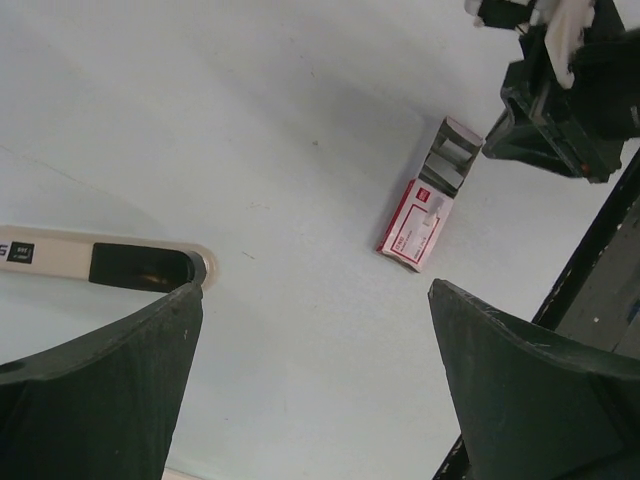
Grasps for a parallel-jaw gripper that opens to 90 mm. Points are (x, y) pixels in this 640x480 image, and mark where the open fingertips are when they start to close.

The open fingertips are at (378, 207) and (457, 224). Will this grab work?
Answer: Yes

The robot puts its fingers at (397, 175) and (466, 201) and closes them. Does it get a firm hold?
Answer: Yes

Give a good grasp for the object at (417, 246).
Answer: [[399, 173], [459, 210]]

